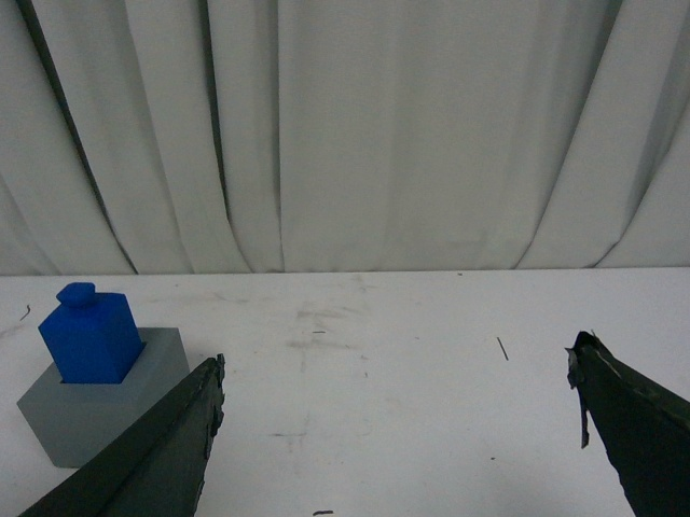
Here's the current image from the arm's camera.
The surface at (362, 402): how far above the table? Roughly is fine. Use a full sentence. The surface at (362, 402) is 0 in above the table.
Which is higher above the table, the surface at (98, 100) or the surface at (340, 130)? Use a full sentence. The one that's higher is the surface at (98, 100).
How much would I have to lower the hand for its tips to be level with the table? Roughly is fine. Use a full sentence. To bring its tips level with the table, the hand must descend 10 in.
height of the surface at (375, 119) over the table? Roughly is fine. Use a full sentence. The surface at (375, 119) is 9 in above the table.
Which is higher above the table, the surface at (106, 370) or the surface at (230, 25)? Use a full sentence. Of the surface at (106, 370) and the surface at (230, 25), the surface at (230, 25) is higher.
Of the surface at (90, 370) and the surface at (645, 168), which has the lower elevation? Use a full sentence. Of the surface at (90, 370) and the surface at (645, 168), the surface at (90, 370) is lower.
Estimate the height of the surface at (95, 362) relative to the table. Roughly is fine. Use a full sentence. The surface at (95, 362) is 4 in above the table.
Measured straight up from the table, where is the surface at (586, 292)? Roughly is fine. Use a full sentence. Relative to the table, the height of the surface at (586, 292) is 0 in.
